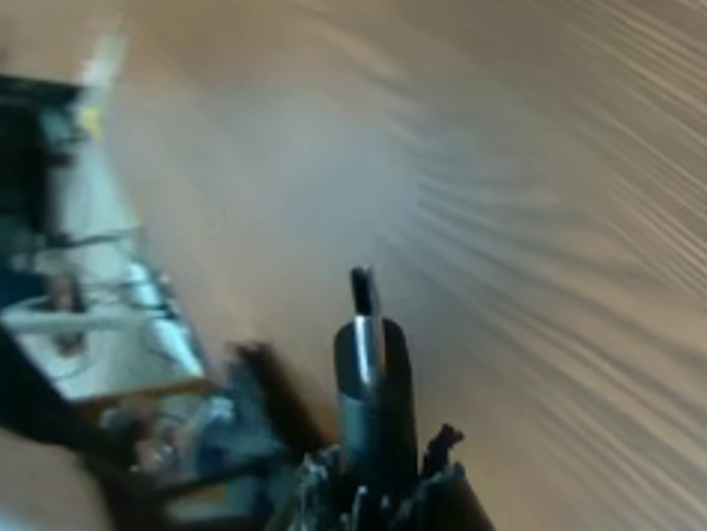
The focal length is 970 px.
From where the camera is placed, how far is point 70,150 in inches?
133.50

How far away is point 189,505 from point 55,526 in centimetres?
14.1

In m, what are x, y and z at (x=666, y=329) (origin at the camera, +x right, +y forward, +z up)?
(0.113, 0.347, -0.023)

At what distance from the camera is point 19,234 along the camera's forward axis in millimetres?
3404

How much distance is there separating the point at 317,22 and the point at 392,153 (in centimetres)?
12.2

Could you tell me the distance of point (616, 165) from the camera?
0.370 meters

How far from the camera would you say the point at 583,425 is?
1.250ft

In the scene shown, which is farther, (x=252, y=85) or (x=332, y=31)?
(x=252, y=85)

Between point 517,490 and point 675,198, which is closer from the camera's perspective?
point 675,198

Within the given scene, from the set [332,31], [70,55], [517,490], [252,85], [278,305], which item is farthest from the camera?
[70,55]

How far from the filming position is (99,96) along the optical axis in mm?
917

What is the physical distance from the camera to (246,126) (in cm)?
64.6

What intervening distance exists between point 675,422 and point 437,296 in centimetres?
14.6

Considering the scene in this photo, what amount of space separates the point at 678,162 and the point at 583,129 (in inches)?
1.99

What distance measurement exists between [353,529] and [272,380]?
1.707ft

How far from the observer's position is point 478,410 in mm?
434

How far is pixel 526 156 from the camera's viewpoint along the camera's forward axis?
0.413m

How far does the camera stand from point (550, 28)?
0.402 m

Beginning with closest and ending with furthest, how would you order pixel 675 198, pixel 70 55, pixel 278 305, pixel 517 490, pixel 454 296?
pixel 675 198 < pixel 517 490 < pixel 454 296 < pixel 278 305 < pixel 70 55

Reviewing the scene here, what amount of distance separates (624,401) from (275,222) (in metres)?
0.295

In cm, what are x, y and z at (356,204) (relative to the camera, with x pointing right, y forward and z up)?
(0.2, 52.8, 3.4)

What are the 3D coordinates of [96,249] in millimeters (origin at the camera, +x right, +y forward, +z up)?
(-819, 3172, 60)
